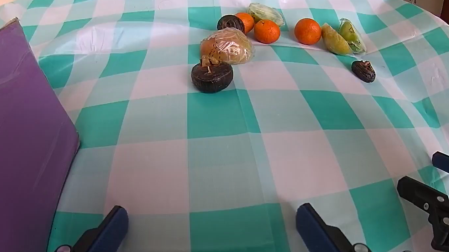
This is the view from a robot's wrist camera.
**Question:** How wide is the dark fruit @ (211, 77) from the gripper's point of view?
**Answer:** Around 1.5 inches

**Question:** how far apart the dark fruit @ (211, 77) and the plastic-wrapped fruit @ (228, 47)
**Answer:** Around 2.4 inches

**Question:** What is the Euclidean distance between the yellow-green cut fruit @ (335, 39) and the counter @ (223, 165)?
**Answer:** Around 10.4 inches

